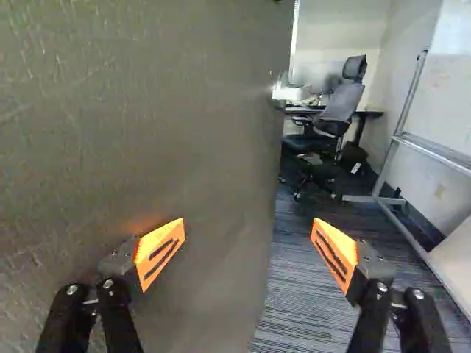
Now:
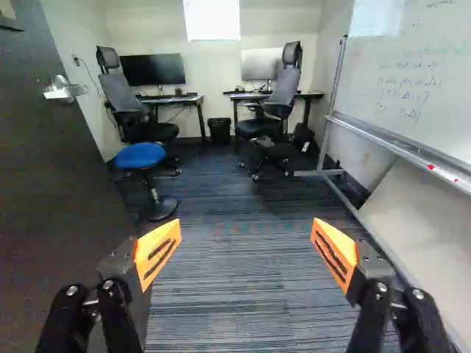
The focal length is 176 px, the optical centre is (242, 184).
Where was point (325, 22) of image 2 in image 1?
[391, 37]
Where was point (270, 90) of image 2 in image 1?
[321, 105]
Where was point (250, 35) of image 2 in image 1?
[304, 50]
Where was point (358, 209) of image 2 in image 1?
[427, 251]
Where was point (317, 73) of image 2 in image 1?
[376, 89]
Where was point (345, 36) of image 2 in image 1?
[425, 51]
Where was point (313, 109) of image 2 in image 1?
[367, 127]
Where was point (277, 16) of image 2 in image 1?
[337, 31]
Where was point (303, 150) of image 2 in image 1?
[352, 171]
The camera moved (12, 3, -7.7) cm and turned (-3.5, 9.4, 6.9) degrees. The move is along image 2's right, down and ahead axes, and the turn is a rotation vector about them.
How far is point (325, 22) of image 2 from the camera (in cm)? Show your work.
Same point in image 1: (391, 37)
Lens distortion: too large to triangulate
Depth by eye ≈ 209.4 cm
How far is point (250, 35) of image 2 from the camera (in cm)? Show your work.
Same point in image 1: (304, 50)
Lens distortion: small
Corrected for the turn = (304, 50) rotated by (3.5, -9.4, -6.9) degrees = (258, 33)
Shift in x = 258 - 250 = 8 px, too small to triangulate
Depth by eye ≈ 229.6 cm
